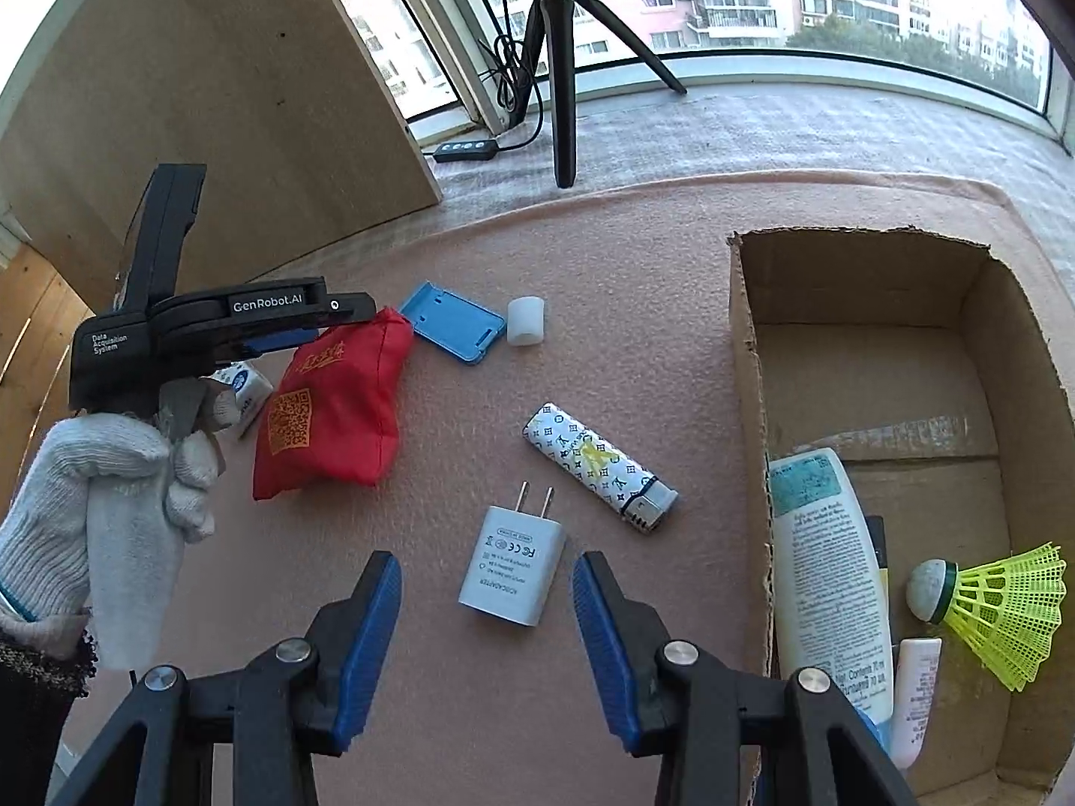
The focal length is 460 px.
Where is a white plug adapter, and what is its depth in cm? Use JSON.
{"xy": [514, 569], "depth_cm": 19.2}
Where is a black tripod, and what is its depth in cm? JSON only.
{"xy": [563, 59], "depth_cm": 24.9}
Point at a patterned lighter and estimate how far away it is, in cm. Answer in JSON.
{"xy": [596, 468], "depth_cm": 20.9}
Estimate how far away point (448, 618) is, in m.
0.217
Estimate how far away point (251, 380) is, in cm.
31.8
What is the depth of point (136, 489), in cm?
16.7
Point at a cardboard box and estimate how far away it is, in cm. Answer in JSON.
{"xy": [746, 344], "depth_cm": 14.9}
